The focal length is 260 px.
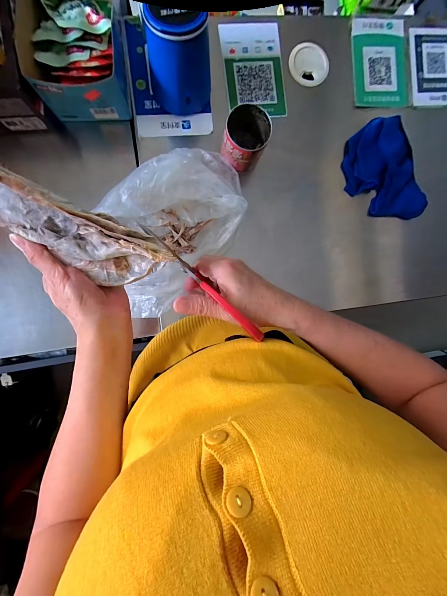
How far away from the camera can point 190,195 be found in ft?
1.26

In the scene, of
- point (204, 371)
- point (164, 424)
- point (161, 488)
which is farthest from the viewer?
point (204, 371)

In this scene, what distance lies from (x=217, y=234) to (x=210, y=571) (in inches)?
14.51

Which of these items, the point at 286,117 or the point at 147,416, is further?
the point at 286,117

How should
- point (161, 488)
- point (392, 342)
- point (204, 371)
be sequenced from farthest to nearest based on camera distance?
point (392, 342)
point (204, 371)
point (161, 488)

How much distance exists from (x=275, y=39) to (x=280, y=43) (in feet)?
0.03

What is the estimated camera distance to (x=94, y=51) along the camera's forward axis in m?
0.35

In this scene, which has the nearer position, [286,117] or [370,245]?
[286,117]

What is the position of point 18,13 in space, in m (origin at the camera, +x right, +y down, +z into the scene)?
(-0.254, -0.353, 0.319)

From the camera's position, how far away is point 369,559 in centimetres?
11.6

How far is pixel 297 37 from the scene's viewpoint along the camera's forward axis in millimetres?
426

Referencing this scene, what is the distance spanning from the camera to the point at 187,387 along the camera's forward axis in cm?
24.2

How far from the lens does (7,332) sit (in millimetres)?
385

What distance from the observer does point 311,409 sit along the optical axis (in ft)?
0.51

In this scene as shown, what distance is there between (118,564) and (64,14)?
0.55 metres

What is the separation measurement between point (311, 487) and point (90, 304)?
229 millimetres

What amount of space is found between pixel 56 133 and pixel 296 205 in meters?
0.40

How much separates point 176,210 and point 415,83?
1.604 ft

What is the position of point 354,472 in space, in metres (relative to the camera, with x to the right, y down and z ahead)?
(0.066, 0.088, 0.130)

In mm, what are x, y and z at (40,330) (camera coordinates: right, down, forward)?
(-283, 50, 397)

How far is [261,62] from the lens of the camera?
42.5 centimetres

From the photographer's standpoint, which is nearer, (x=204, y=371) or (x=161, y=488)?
(x=161, y=488)

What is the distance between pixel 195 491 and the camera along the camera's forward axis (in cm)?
13.3
